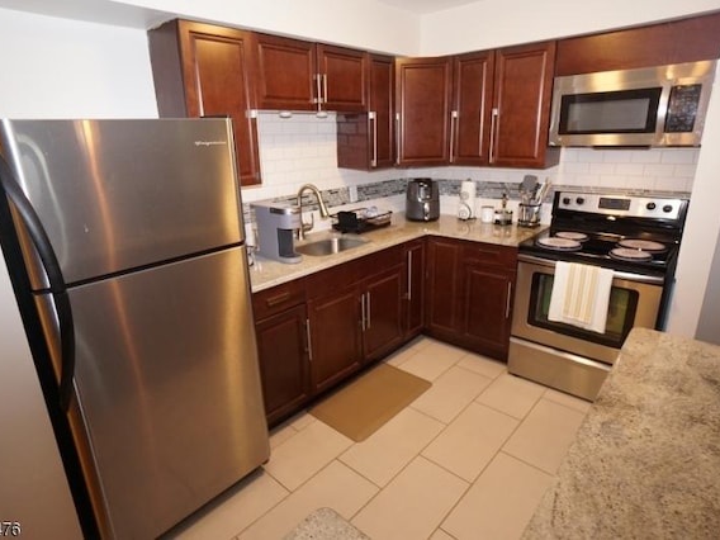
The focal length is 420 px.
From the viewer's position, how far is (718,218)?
2.11 meters

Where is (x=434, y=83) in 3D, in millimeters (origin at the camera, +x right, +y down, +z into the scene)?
(538, -1354, 3048)

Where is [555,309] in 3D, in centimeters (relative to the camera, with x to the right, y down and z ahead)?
(117, 24, 251)

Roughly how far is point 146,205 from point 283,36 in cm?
135

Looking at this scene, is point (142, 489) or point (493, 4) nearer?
point (142, 489)

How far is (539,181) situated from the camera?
3102mm

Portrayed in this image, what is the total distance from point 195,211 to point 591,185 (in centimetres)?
258

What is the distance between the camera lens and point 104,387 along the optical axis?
1423 millimetres

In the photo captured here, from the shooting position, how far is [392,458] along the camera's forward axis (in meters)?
2.17

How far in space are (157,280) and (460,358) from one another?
227 cm

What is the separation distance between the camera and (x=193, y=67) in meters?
1.92

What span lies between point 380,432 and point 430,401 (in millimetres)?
424

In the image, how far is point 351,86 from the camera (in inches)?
106

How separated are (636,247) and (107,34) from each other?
2983 millimetres

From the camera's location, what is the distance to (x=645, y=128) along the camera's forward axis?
235 cm

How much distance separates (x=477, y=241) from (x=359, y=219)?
83cm

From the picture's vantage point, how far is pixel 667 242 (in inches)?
99.8

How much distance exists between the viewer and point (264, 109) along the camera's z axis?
223 cm

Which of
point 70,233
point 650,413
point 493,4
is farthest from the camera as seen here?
point 493,4

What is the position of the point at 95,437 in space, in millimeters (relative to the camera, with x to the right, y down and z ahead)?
(-900, 572, 1427)

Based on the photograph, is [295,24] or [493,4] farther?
[493,4]

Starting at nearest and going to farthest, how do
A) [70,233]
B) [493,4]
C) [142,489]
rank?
[70,233], [142,489], [493,4]

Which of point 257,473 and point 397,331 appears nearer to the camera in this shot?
point 257,473
